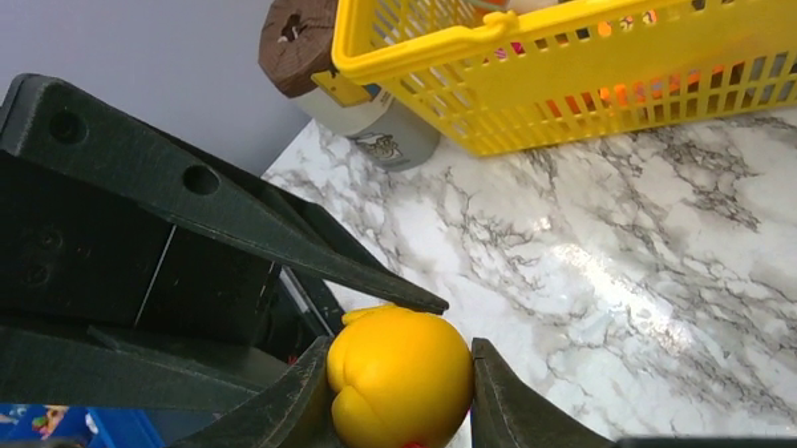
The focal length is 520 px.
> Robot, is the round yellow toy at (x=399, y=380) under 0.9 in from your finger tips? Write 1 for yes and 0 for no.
0
